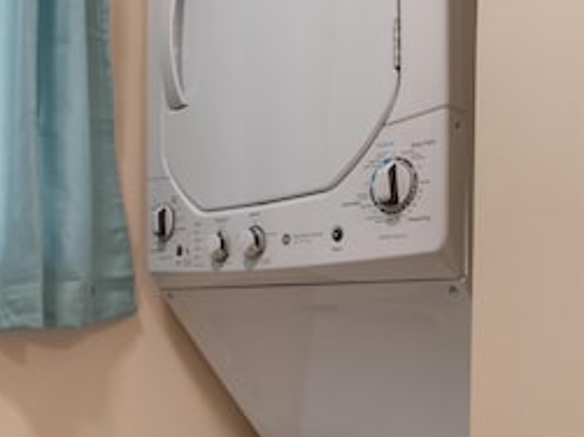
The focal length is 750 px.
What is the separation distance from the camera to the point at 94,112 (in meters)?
1.55

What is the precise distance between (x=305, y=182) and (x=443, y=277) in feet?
0.90

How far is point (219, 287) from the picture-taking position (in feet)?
4.72

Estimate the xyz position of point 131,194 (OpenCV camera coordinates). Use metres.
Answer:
(-0.35, -0.05, 1.64)

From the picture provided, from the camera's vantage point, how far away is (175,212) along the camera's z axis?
1.50m

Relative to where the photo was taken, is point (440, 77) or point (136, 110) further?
point (136, 110)

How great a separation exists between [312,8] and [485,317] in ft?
2.04

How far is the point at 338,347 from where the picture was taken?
1342 mm

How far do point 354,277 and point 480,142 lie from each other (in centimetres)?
38

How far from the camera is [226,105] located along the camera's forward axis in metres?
1.39

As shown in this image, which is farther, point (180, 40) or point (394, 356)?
point (180, 40)

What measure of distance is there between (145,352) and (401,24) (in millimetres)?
914

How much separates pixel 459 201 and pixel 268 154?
377 mm

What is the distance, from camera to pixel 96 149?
5.08 ft

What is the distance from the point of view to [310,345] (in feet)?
4.57

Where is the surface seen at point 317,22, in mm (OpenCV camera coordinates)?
(35, -303, 1214)

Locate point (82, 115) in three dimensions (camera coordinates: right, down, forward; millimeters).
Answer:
(-417, -204, 1478)

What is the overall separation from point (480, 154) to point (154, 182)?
0.88 metres

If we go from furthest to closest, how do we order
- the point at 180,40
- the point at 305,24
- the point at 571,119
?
the point at 180,40, the point at 305,24, the point at 571,119

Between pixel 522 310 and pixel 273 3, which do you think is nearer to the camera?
pixel 522 310

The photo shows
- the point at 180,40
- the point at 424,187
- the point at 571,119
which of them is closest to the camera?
the point at 571,119

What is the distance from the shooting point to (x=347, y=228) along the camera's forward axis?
1120mm

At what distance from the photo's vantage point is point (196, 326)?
5.24 ft
